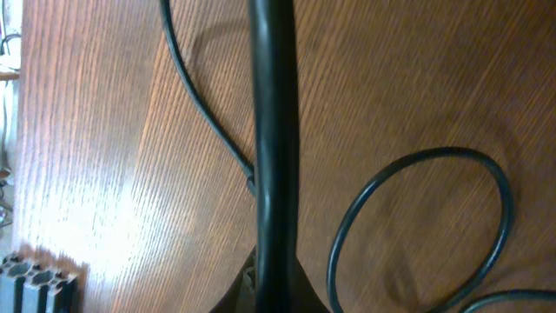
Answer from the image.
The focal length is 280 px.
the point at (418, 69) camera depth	16.8 cm.
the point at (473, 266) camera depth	19.8 cm.
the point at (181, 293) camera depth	23.3 cm.
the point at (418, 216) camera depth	19.3 cm.
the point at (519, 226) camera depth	18.7 cm.
